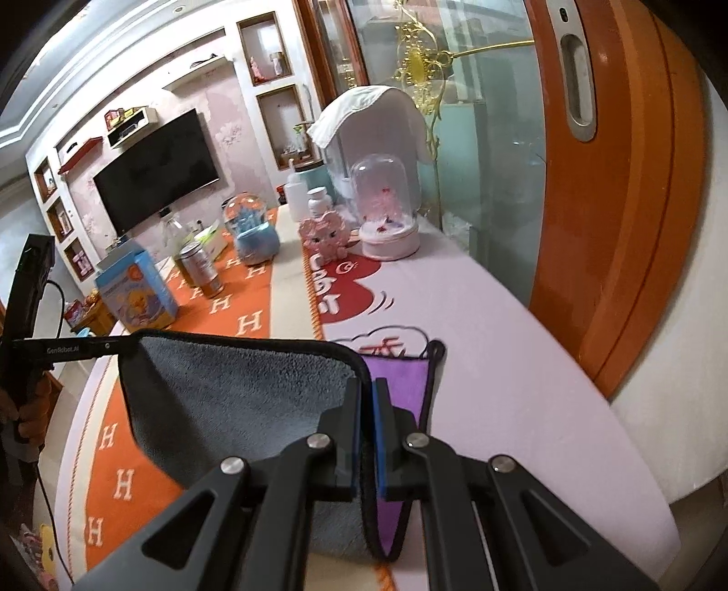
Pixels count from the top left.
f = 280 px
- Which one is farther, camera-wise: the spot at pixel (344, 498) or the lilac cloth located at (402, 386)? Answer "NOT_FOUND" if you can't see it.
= lilac cloth located at (402, 386)
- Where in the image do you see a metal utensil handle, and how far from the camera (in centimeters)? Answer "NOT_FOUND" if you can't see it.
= NOT_FOUND
